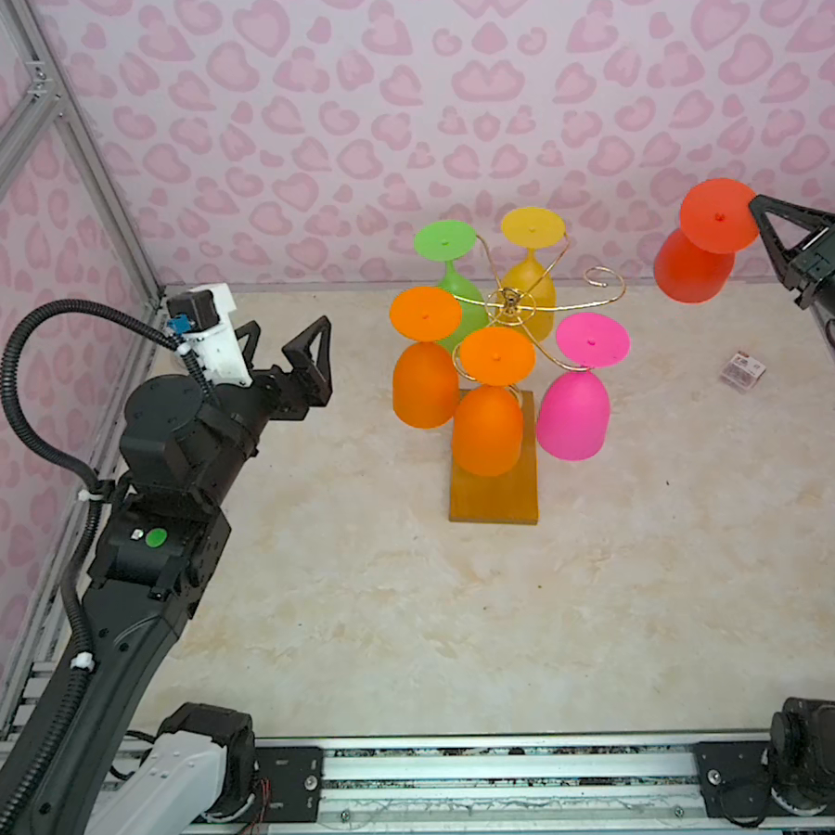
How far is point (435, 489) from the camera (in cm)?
97.3
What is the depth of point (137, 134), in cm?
102.8
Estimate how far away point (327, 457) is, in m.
1.017
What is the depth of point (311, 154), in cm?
106.4
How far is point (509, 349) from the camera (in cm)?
70.0
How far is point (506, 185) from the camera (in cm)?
110.7
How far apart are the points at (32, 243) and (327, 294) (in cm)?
45.5
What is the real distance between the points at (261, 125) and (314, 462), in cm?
50.1
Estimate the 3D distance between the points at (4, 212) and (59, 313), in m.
0.514
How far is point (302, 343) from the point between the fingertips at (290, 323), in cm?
9.0
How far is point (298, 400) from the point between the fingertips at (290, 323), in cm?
9.9
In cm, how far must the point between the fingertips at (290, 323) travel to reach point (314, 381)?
10.0
